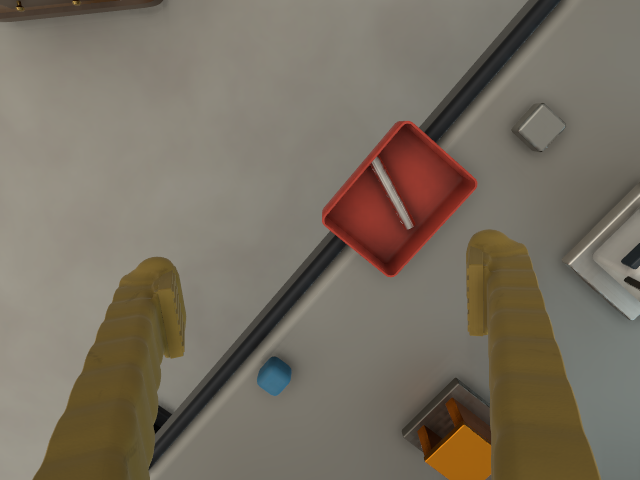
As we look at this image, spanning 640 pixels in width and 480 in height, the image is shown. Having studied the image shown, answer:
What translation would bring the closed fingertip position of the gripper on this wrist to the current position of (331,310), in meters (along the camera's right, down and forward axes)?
(0.015, 0.079, 0.414)

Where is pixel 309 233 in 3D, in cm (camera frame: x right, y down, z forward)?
(-3.4, -2.1, 149.3)

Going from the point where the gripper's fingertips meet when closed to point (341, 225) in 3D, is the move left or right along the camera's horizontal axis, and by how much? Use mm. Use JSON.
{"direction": "right", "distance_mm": 27}

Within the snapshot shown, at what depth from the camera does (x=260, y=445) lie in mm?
704

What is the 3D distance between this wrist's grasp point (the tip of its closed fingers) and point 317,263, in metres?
0.398

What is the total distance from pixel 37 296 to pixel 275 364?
1289mm

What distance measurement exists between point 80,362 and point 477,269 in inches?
68.94

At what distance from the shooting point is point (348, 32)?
1.340m

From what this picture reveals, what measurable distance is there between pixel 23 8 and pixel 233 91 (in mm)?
556

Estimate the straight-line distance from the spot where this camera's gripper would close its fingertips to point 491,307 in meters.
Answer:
0.095

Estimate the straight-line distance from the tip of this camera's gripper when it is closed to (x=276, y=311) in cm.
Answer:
42.8

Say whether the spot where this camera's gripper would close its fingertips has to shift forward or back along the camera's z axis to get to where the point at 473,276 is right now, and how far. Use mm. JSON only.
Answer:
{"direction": "back", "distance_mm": 45}

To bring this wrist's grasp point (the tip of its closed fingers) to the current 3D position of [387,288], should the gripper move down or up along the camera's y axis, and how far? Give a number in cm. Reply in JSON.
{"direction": "down", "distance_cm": 4.7}

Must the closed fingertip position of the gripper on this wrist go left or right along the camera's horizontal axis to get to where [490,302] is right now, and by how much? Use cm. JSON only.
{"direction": "right", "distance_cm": 5.9}

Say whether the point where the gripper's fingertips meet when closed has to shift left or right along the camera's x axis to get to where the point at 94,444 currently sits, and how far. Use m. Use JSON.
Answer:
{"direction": "left", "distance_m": 0.052}

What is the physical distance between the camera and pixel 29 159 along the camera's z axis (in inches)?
56.72

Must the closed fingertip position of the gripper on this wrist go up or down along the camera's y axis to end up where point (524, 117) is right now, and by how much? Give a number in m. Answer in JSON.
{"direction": "up", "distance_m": 0.172}

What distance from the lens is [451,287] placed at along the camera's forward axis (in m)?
0.636

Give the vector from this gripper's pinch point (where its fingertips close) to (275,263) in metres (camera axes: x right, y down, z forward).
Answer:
(-0.150, 0.058, 1.287)

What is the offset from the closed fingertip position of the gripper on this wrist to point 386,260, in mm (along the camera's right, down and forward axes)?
(89, 7, 390)
